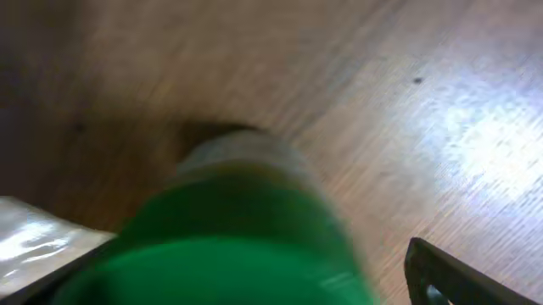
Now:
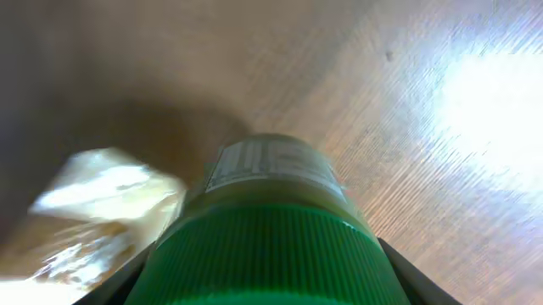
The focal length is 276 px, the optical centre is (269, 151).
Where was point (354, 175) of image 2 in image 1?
[366, 228]
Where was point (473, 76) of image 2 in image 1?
[513, 113]
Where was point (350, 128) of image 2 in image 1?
[365, 170]
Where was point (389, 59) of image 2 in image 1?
[417, 86]
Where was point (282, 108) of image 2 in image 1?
[280, 142]
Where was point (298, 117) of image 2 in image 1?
[300, 154]
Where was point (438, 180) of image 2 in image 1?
[465, 235]
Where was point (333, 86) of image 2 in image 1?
[347, 118]
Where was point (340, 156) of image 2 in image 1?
[350, 204]
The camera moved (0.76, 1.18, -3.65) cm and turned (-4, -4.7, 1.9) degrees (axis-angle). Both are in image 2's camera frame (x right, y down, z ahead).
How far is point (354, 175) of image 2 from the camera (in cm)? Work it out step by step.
Match in image 1: (366, 228)
Lens distortion: small
Corrected for the turn = (366, 228) rotated by (4, 4.7, -1.9) degrees = (393, 206)
Parallax in x = 393 - 354 = 39 px
Pixels from centre = 393 - 269 = 124 px
Depth = (focal length * move right - pixels from centre * move ahead) / parallax = (276 * 0.76 - 124 * (-3.65)) / 39 = (209.76 - (-452.6)) / 39 = 662.36 / 39 = 17.0 cm
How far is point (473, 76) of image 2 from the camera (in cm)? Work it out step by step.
Match in image 1: (513, 113)
Lens distortion: small
Corrected for the turn = (513, 113) rotated by (4, 4.7, -1.9) degrees = (559, 80)
Parallax in x = 559 - 473 = 86 px
Pixels from centre = 559 - 269 = 290 px
Depth = (focal length * move right - pixels from centre * move ahead) / parallax = (276 * 0.76 - 290 * (-3.65)) / 86 = (209.76 - (-1058.5)) / 86 = 1268.26 / 86 = 14.7 cm
